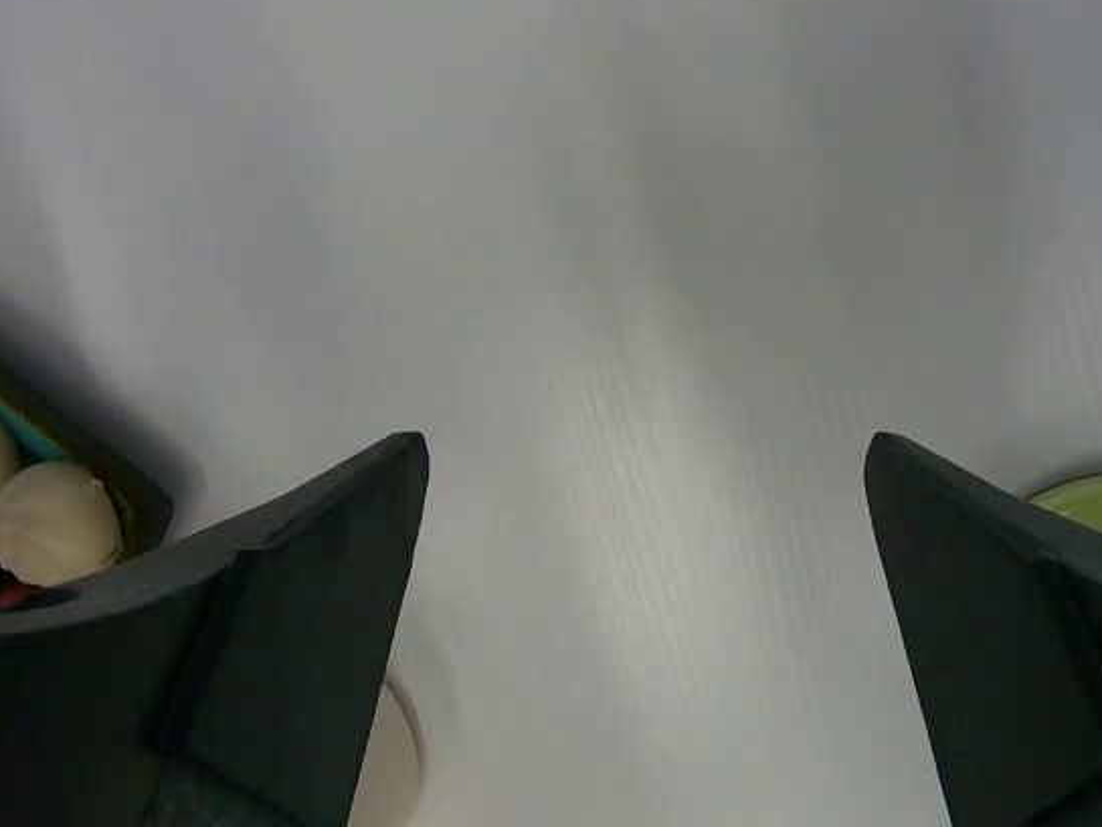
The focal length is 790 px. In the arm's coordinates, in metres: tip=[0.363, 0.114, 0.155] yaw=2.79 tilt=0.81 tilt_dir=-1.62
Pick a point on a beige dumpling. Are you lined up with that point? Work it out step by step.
Beige dumpling: at (59, 524)
Where the gripper would land if it went straight down: (768, 364)
Gap right in the picture ≈ -0.300 m
Gap up in the picture ≈ -0.075 m
Picture right, in the arm's axes = (cos(yaw), sin(yaw)) = (cos(2.79), sin(2.79)) = (-0.939, 0.344)
Picture up, in the arm's axes = (-sin(yaw), cos(yaw)) = (-0.344, -0.939)
Move = gap right * picture right + gap up * picture up = -0.300 * (-0.939, 0.344) + (-0.075) * (-0.344, -0.939) = (0.307, -0.033) m
New position = tip + move = (0.363, 0.114) + (0.307, -0.033) = (0.670, 0.081) m
Length of the move = sqrt(0.307^2 + (-0.033)^2) = 0.309 m
Lined up (within 0.02 m)? 0.309 >= 0.02, so no
